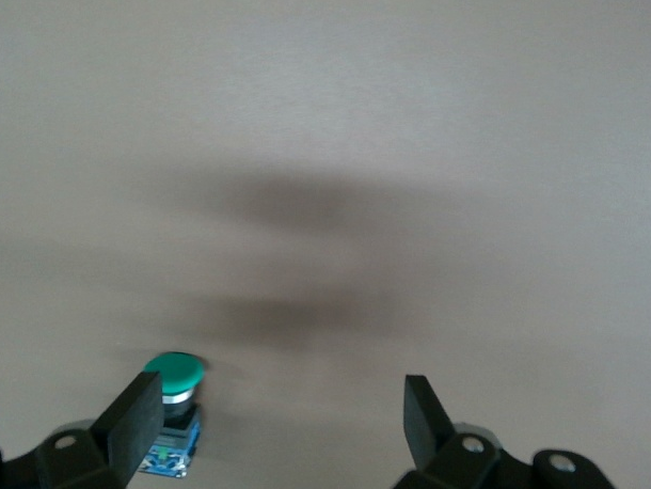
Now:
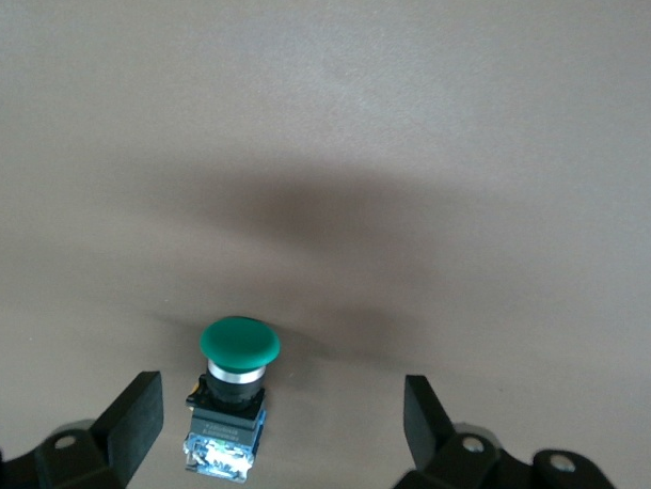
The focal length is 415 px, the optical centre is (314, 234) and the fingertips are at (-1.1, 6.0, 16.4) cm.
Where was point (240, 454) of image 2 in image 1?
[177, 457]
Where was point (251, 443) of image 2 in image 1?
[186, 448]
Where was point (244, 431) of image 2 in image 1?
[180, 439]
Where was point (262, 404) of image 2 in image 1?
[194, 417]
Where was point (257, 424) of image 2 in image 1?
[191, 432]
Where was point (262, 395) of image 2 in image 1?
[193, 410]
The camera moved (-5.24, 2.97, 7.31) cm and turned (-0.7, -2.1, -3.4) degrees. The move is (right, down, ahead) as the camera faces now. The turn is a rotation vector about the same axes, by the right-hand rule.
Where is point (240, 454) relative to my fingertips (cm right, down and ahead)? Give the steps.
Same point in image 1: (177, 457)
Lens distortion: small
Without the rotation = (177, 457) rotated by (0.7, 2.1, 3.4) degrees = (182, 440)
Disparity in x = 182 - 240 = -58 px
Pixels from centre = 182 - 314 = -132 px
Depth = (focal length × move right - pixels from centre × move ahead) / disparity = (415 × (-5.24) - (-132) × 7.31) / (-58) = (-2174.6 - (-964.92)) / (-58) = -1209.68 / (-58) = 20.9 cm
Right of the camera = (x - centre x) × depth / focal length = (240 - 314) × 20.9 / 415 = -3.7 cm
Down from the camera = (y - centre y) × depth / focal length = (454 - 234) × 20.9 / 415 = 11.1 cm
From the fingertips = (right, down, depth) - fingertips = (-3.7, 11.1, 20.9) - (-1.1, 6.0, 16.4) = (-2.6, 5.1, 4.5) cm
Between the fingers? no
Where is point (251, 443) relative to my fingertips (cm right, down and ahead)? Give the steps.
Same point in image 1: (186, 448)
Lens distortion: small
Without the rotation = (186, 448) rotated by (0.7, 2.1, 3.4) degrees = (191, 432)
Disparity in x = 191 - 251 = -60 px
Pixels from centre = 191 - 314 = -123 px
Depth = (focal length × move right - pixels from centre × move ahead) / disparity = (415 × (-5.24) - (-123) × 7.31) / (-60) = (-2174.6 - (-899.13)) / (-60) = -1275.47 / (-60) = 21.3 cm
Right of the camera = (x - centre x) × depth / focal length = (251 - 314) × 21.3 / 415 = -3.2 cm
Down from the camera = (y - centre y) × depth / focal length = (443 - 234) × 21.3 / 415 = 10.7 cm
From the fingertips = (right, down, depth) - fingertips = (-3.2, 10.7, 21.3) - (-1.1, 6.0, 16.4) = (-2.1, 4.7, 4.9) cm
Between the fingers? no
